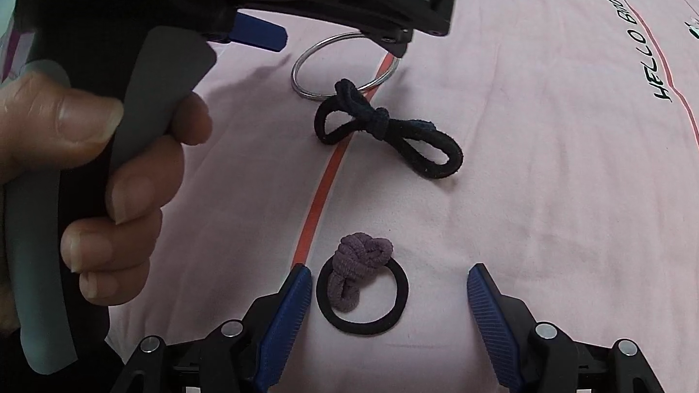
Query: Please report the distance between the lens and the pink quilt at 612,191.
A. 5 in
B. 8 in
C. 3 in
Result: A
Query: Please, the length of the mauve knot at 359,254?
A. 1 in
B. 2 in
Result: A
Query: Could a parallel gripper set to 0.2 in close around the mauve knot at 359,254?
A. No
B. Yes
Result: A
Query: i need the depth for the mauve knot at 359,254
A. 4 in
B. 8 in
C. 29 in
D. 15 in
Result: A
